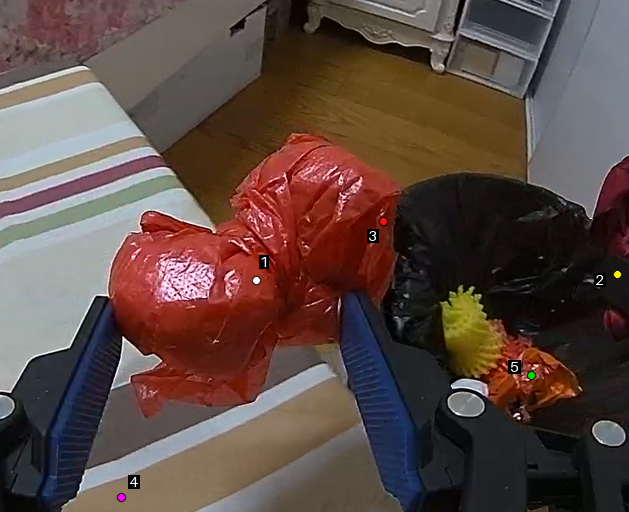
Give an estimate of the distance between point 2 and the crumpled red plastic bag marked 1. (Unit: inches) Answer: 5.6 inches
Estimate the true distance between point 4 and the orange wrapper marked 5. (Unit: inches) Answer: 12.9 inches
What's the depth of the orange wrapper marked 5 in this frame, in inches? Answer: 15.1 inches
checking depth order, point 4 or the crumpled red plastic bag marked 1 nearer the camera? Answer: The crumpled red plastic bag marked 1
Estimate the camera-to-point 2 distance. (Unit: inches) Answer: 6.8 inches
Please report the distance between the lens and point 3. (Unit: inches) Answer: 4.6 inches
